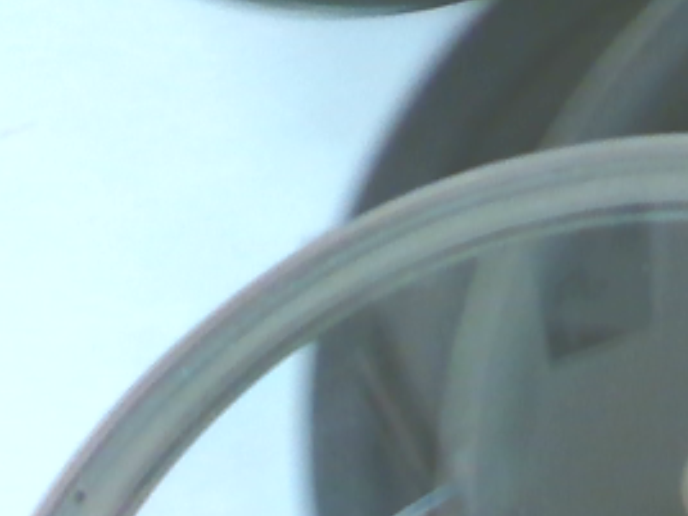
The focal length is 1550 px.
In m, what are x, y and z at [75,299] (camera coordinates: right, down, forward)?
(-0.054, 0.008, 0.320)

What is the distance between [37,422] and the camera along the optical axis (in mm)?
318

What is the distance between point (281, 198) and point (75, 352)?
5.2 centimetres

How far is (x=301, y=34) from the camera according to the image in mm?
326

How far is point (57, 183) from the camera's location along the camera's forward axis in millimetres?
323

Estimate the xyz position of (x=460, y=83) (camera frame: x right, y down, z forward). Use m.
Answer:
(0.024, -0.035, 0.315)

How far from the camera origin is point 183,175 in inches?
12.73

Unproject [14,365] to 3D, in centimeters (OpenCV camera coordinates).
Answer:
(-6.6, 2.2, 31.9)

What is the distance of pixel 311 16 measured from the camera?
1.072 ft

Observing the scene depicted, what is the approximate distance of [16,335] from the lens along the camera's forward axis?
0.320 meters

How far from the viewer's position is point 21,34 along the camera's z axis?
12.83 inches

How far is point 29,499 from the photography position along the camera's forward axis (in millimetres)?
317

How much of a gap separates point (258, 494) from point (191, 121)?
0.078m

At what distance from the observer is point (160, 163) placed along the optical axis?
32.4 centimetres
